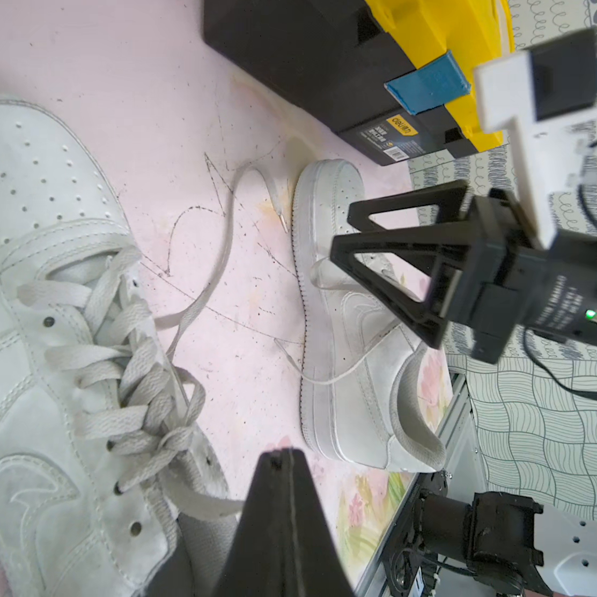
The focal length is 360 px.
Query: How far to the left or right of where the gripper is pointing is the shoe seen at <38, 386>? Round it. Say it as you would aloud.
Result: nine centimetres left
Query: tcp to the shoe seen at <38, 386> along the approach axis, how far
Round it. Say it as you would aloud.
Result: four centimetres
